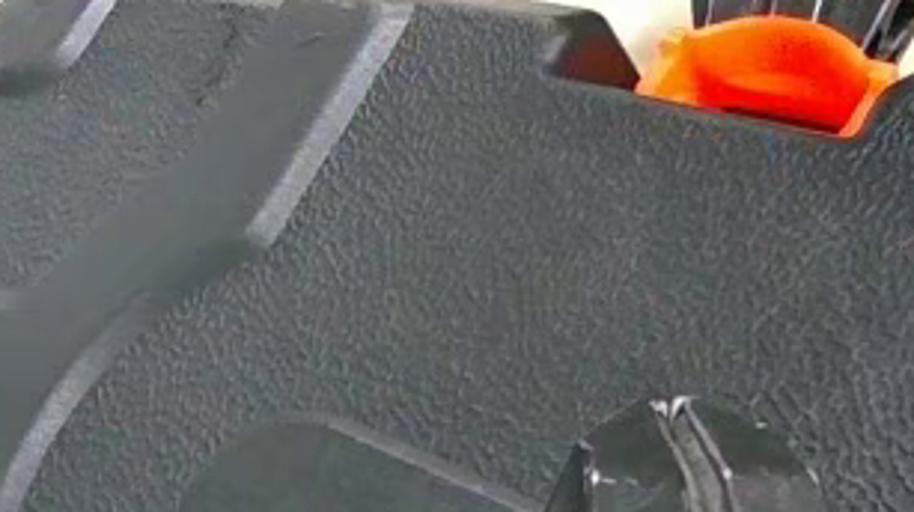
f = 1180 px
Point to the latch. (757,69)
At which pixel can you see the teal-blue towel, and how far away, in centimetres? This photo doesn't show any teal-blue towel.
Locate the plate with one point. This photo doesn't show any plate.
